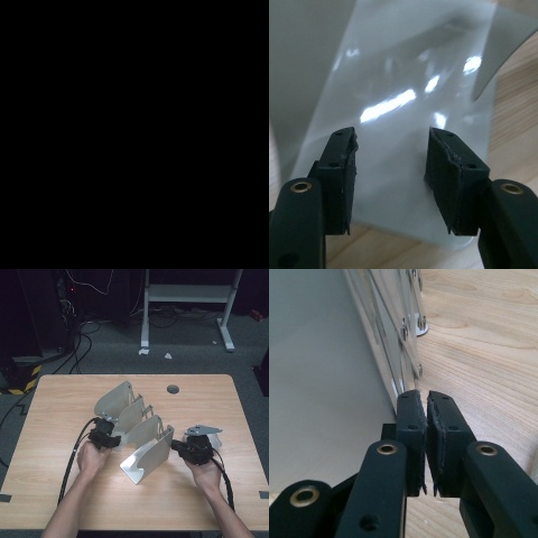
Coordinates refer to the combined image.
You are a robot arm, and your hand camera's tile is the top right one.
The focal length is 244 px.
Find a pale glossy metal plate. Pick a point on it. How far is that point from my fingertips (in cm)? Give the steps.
Where the fingertips would meet: at (389, 151), depth ≈ 11.4 cm
Pale glossy metal plate: at (400, 112), depth ≈ 12.1 cm
Ahead = object depth − fingertip depth = 12.1 − 11.4 = 0.7 cm
Right of the fingertips ≈ 0.6 cm
Down from the fingertips ≈ -1.8 cm
Total distance = √(ahead² + right² + down²) = √(0.7² + 0.6² + (-1.8)²) = 2.0 cm
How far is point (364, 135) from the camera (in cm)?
11.7
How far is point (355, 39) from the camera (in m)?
0.135
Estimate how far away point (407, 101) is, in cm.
12.3
